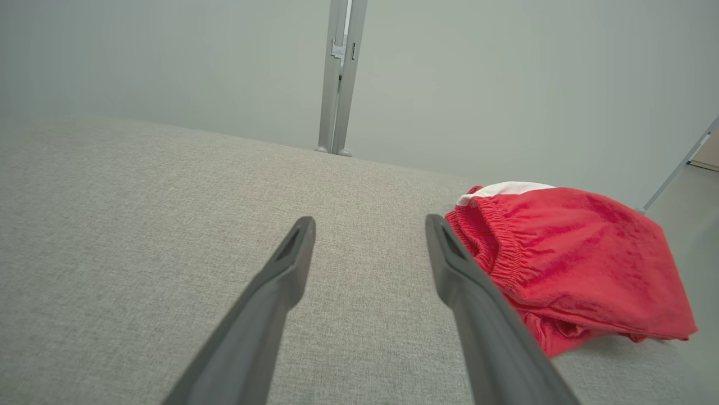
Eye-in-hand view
viewer distance to the spot at pixel x=319, y=311:
0.201 m.
Euclidean distance the spot at pixel x=81, y=336 to the spot at pixel x=572, y=35:
0.908 m.
farther of the spot at pixel x=525, y=232 and the spot at pixel x=572, y=35:
The spot at pixel x=572, y=35.
depth to the spot at pixel x=268, y=275:
0.079 m.
sensor-to-spot at pixel x=146, y=188 distance:
0.274 m.
distant one of the spot at pixel x=81, y=336, the spot at pixel x=443, y=33:
The spot at pixel x=443, y=33.
